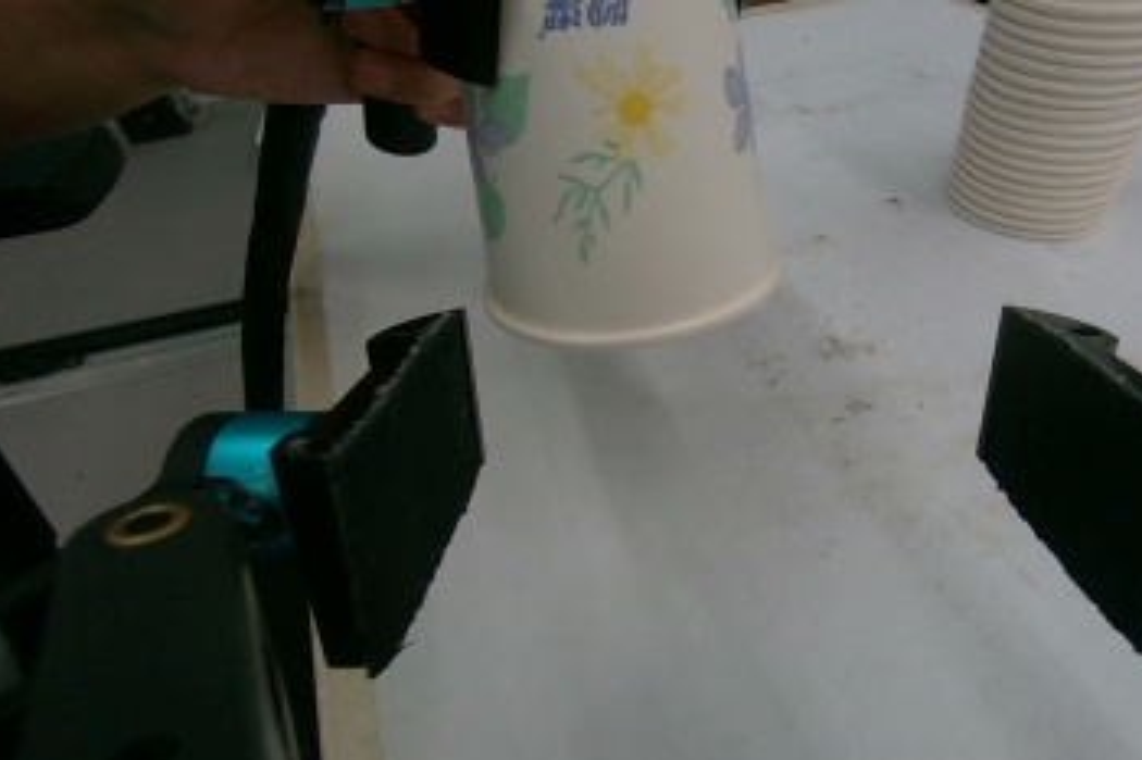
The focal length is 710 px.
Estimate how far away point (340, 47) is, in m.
0.236
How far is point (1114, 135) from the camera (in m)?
0.281
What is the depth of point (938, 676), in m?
0.170
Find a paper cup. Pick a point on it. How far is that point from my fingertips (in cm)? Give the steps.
Where the fingertips would meet: pixel (730, 432), depth ≈ 11.2 cm
Paper cup: pixel (611, 122), depth ≈ 12.6 cm
Ahead = object depth - fingertip depth = 12.6 - 11.2 = 1.4 cm
Right of the fingertips ≈ -2.0 cm
Down from the fingertips ≈ -5.4 cm
Distance = √(ahead² + right² + down²) = √(1.4² + (-2.0)² + (-5.4)²) = 5.9 cm
